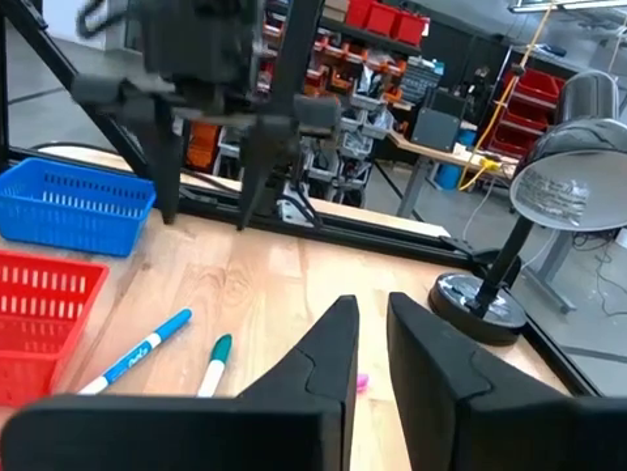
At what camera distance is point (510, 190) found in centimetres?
44.5

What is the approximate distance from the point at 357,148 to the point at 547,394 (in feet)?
7.22

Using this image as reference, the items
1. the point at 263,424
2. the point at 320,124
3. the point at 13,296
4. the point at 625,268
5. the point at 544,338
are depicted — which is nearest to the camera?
the point at 263,424

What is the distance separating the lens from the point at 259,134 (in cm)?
29.2

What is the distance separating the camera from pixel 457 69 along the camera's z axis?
4.41 m

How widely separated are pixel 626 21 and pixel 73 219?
594.6cm

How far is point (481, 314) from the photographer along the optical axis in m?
0.52

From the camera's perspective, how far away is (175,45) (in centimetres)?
23.6

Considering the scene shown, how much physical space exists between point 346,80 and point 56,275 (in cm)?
197.5

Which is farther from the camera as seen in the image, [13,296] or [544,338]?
[544,338]

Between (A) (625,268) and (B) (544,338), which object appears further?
(A) (625,268)

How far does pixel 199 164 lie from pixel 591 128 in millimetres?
2402

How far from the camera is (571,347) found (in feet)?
7.49

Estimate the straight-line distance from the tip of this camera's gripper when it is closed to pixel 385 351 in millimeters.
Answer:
360

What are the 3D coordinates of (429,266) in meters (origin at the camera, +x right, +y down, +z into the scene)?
(0.188, 0.050, 0.676)

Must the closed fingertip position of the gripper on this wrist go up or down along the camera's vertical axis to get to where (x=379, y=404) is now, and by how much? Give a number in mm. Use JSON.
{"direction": "down", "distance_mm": 133}

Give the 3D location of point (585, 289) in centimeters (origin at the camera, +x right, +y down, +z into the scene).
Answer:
(207.9, 41.3, 311.7)

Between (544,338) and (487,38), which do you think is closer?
(544,338)

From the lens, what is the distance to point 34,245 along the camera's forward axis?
0.46 meters

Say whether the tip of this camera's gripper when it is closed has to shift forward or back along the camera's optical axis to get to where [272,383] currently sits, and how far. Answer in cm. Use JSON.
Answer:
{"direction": "back", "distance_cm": 4.8}

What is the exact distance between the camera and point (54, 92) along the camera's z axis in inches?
142.38

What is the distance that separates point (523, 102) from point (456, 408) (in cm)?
479.5

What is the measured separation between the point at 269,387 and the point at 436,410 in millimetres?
29

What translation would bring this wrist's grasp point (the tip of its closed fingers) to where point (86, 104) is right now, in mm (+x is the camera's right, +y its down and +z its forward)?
(-165, -106, 175)

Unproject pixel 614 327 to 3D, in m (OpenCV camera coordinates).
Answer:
(1.978, 0.605, 2.671)

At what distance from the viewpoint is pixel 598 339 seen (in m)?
2.46

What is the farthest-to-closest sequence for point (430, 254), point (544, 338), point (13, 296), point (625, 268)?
point (625, 268) → point (430, 254) → point (544, 338) → point (13, 296)
